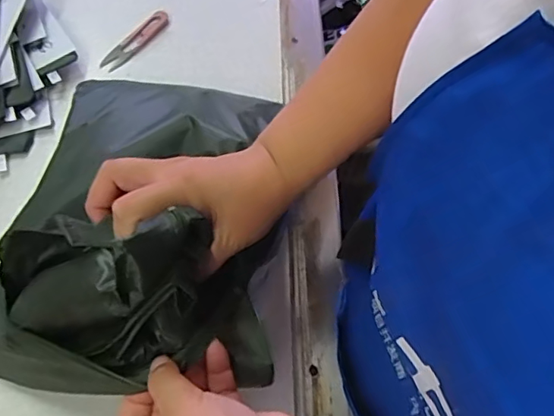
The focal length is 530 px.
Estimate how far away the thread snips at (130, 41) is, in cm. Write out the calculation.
Edge pixels: (102, 70), (167, 13)
Actual size ≈ 9.8 cm
Size in the image = √((167 - 102)² + (70 - 13)²) = 86 px
Distance from the camera = focal length × actual size / size in the image = 530 × 9.8 / 86 = 60.4 cm
